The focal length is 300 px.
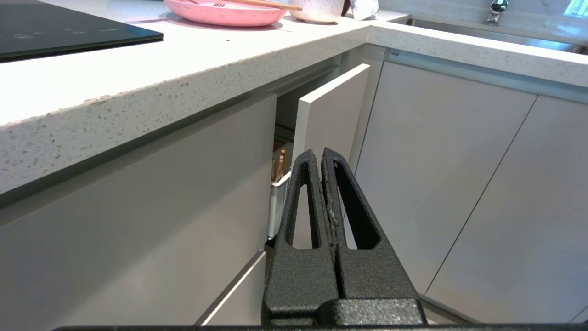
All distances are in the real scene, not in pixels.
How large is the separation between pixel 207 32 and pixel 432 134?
21.82 inches

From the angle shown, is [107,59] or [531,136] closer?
[107,59]

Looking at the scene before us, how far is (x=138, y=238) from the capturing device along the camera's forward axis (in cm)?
31.1

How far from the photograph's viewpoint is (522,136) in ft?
2.040

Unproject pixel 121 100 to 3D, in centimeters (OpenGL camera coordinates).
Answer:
(-12.5, 5.1, -21.7)

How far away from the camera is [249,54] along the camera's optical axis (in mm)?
337

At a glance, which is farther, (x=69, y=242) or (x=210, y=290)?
(x=210, y=290)

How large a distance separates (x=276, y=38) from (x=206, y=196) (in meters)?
0.243

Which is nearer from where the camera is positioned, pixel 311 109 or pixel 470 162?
pixel 311 109

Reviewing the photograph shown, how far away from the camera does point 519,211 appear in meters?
0.699

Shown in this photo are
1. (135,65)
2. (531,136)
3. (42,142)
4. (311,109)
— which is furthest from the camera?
(531,136)

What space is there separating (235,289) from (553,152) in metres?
0.705

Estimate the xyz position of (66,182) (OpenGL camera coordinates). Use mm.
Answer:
(-175, -9, -230)

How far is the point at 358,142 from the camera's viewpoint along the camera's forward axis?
0.809 m

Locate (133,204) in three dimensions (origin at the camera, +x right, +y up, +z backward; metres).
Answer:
(-0.155, -0.034, -0.290)

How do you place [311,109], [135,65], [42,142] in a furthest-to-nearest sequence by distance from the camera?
[311,109] → [135,65] → [42,142]

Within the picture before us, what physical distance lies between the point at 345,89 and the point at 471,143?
345 mm

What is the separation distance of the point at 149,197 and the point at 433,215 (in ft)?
2.444

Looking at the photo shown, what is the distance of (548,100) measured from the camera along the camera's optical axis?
0.572 meters

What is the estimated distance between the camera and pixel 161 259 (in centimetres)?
35.4

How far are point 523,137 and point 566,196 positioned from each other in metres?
0.167

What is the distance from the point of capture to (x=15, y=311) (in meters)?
0.227

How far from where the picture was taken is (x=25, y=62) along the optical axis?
0.764ft
